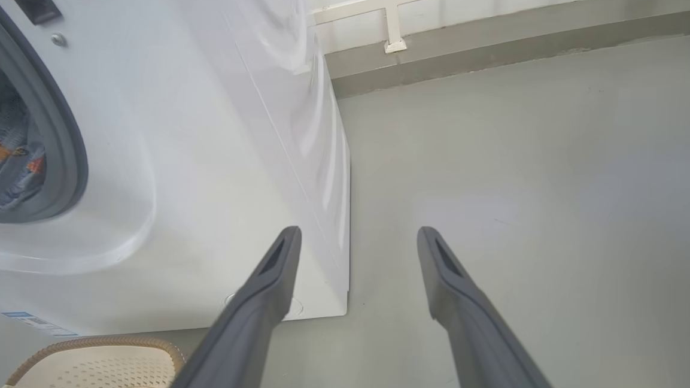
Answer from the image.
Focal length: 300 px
Say the depth of the point at (59, 84).
204 mm or so.
Based on this photo, what's the distance between the glossy white machine at (206, 122) and the point at (569, 300)?
About 474 mm.
Give me the range from the camera to the glossy white machine at (206, 122).
Depth: 202 mm.
